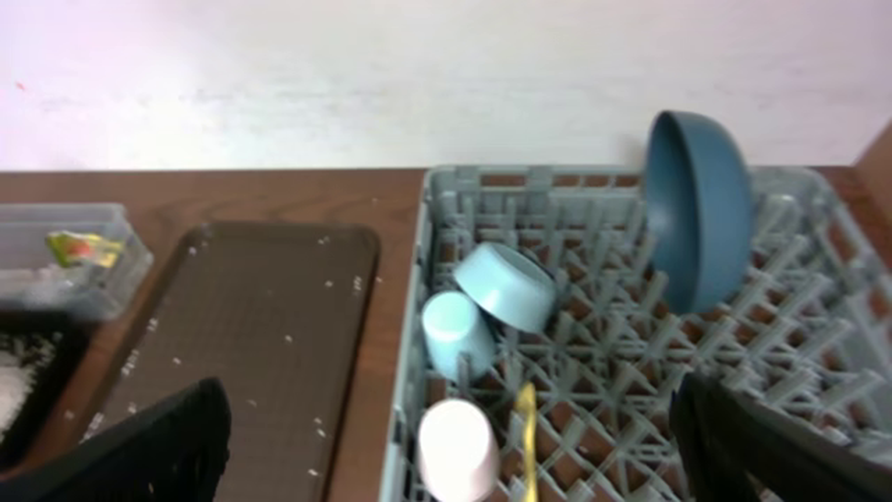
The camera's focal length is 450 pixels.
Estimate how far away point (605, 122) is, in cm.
64.9
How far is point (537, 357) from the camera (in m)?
0.520
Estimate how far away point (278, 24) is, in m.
0.568
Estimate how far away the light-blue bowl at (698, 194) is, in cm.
39.1
